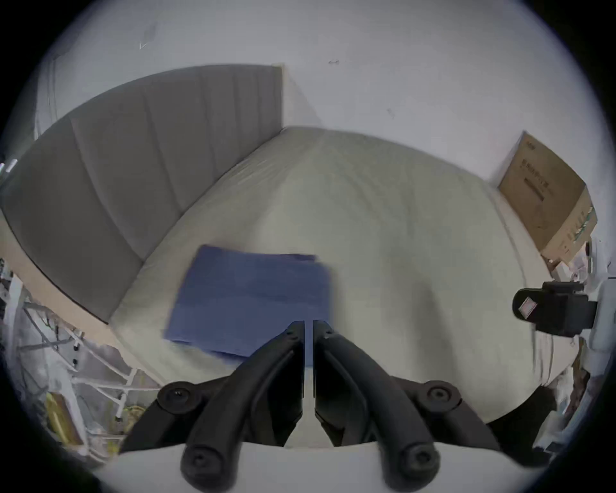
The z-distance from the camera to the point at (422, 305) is 26.7 centimeters.
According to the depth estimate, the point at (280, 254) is 32.3 centimeters from the camera.
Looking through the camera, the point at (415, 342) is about 22.7 centimeters away.
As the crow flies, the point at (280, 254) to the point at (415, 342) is 27.3 centimeters.
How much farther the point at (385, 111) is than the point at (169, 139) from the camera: 45.6 centimeters.
